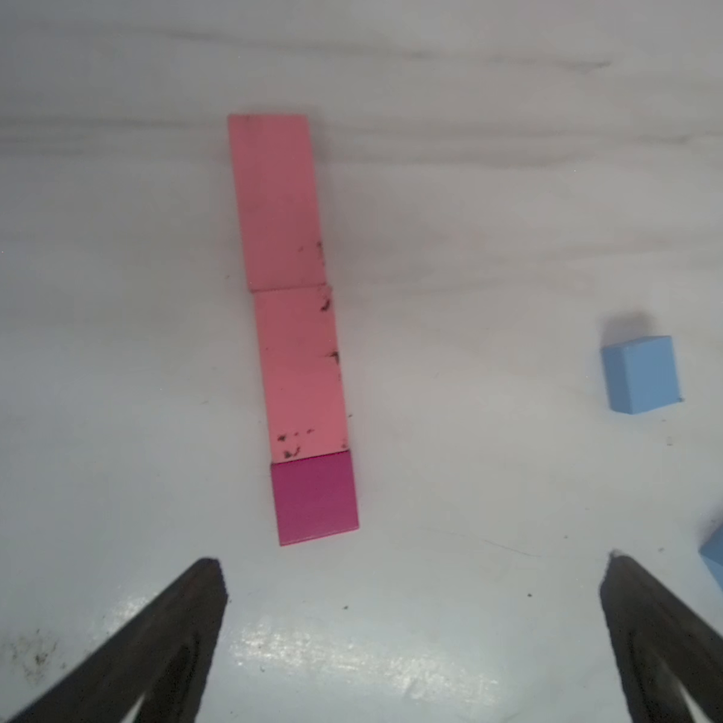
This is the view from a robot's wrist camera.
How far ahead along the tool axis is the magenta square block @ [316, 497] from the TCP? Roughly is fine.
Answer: roughly 5cm
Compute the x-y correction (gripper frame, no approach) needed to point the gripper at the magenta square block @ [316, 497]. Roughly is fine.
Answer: left by 4cm and down by 3cm
